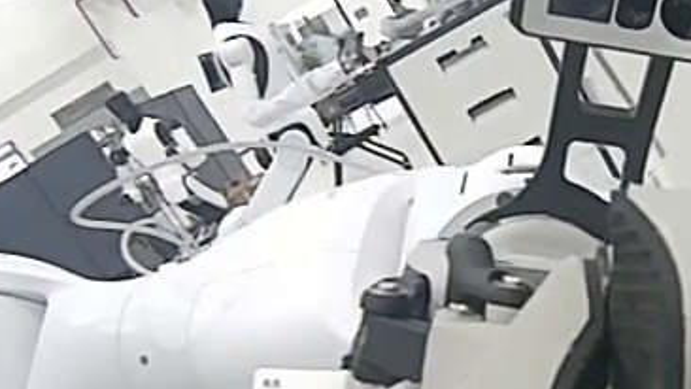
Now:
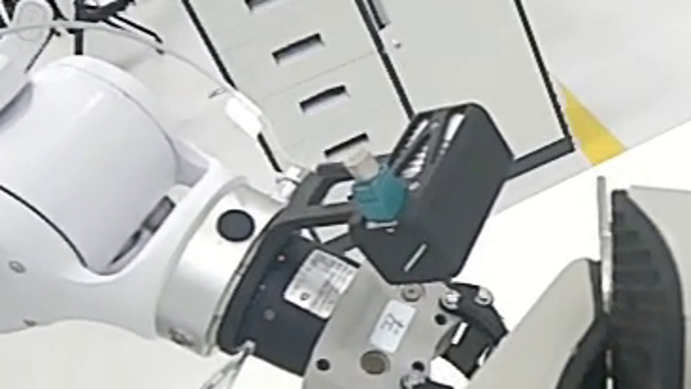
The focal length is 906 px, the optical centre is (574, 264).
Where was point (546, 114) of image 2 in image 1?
out of view
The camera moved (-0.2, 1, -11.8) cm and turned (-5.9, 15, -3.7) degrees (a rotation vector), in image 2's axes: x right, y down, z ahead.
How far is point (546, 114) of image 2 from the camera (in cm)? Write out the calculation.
Match in image 1: out of view, so can't triangulate
Depth ≈ 248.6 cm
